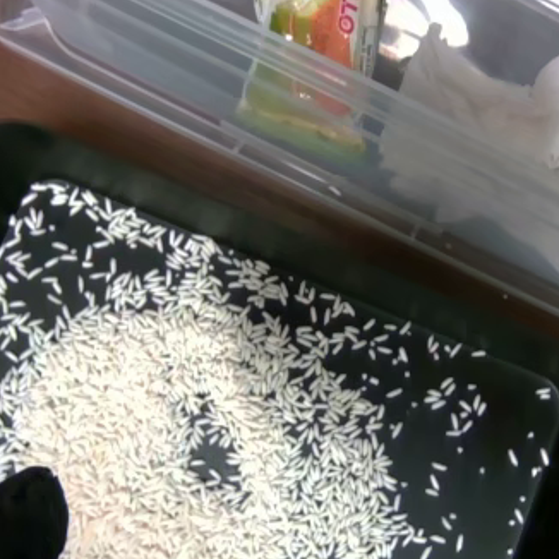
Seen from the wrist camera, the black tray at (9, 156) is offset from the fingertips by 0.117 m left.
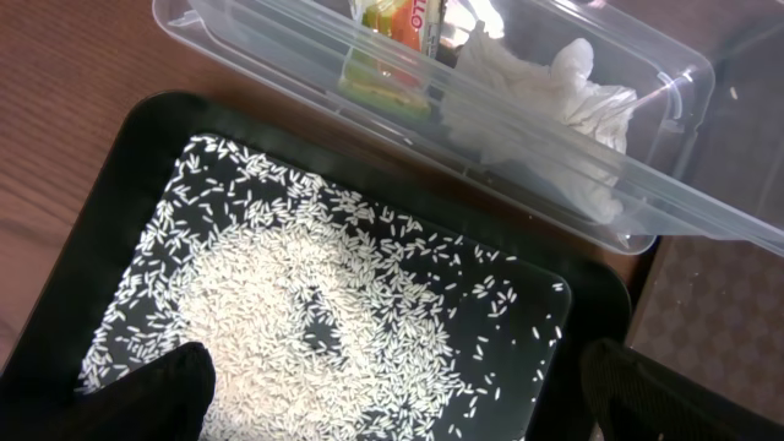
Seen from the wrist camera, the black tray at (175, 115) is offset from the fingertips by 0.115 m left.
